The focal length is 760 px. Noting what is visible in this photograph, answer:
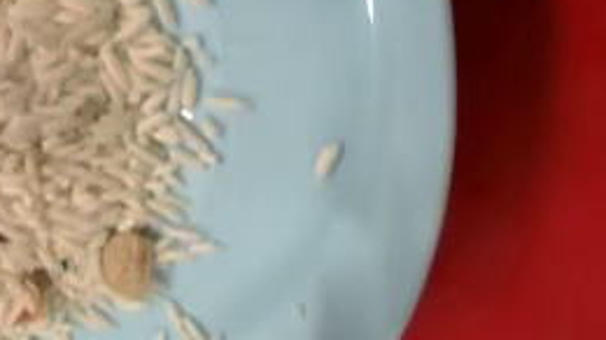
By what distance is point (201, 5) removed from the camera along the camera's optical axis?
0.109 metres

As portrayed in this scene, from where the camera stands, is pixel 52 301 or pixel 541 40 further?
pixel 52 301

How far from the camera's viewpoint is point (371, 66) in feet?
0.336

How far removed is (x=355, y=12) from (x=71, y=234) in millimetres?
60

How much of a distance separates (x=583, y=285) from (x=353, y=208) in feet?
0.129

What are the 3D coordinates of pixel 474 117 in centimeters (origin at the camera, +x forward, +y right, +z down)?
(11.0, 2.5, -0.8)

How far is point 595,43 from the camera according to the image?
9.9 cm

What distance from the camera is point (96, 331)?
14.4 centimetres

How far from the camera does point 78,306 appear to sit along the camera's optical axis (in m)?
0.140

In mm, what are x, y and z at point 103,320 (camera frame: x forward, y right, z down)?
(142, -36, 27)

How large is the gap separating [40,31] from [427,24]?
58 millimetres

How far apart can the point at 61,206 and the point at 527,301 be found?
77 millimetres

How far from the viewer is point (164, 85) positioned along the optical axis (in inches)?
4.51

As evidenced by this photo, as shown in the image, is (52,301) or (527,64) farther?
(52,301)

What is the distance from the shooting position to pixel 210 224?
0.417 feet

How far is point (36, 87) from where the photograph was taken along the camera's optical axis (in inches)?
4.53

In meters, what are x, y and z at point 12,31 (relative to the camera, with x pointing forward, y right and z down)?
(0.112, -0.042, -0.020)

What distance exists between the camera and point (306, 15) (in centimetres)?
10.5

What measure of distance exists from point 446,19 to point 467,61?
0.022 meters

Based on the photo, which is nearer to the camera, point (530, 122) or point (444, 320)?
point (530, 122)

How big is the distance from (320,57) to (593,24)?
0.037m
